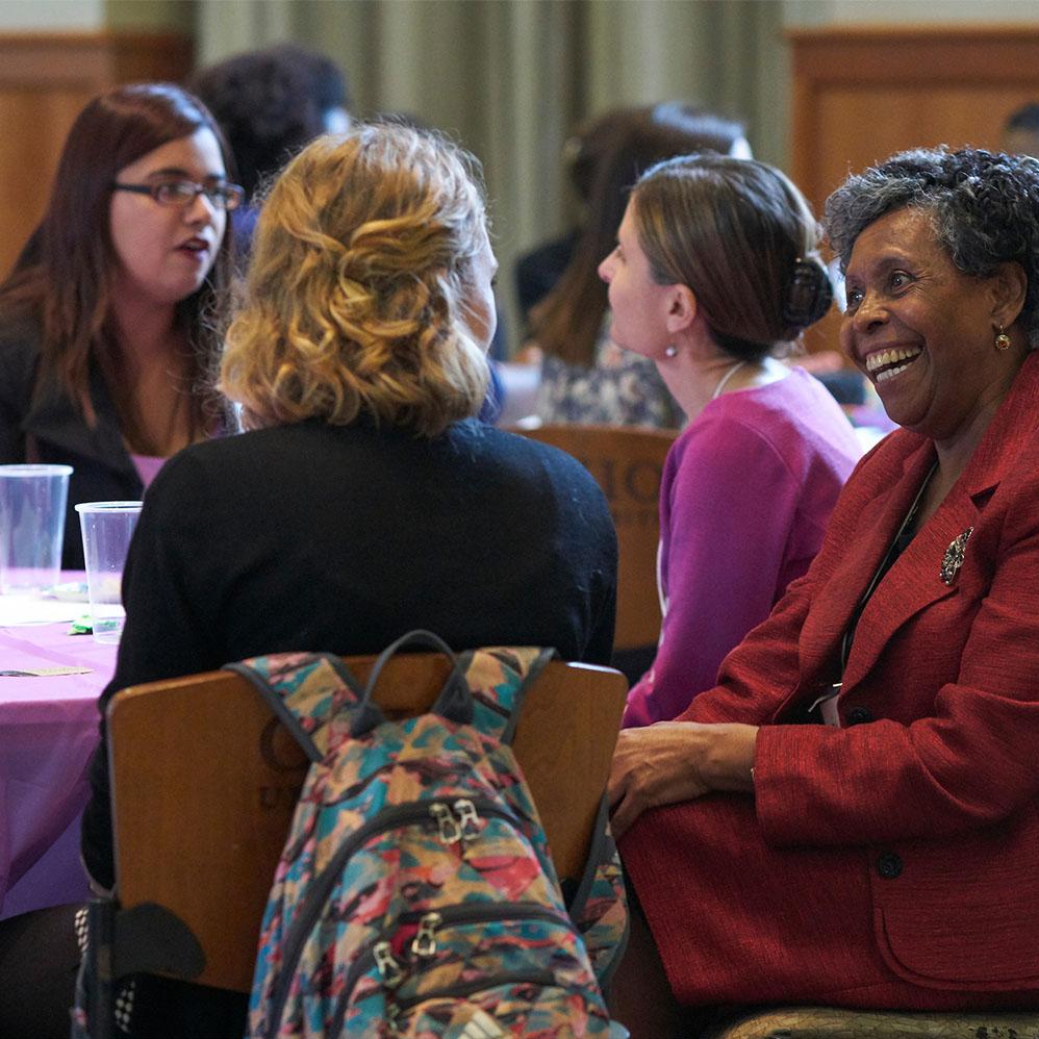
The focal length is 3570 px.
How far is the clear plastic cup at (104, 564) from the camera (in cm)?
429.3
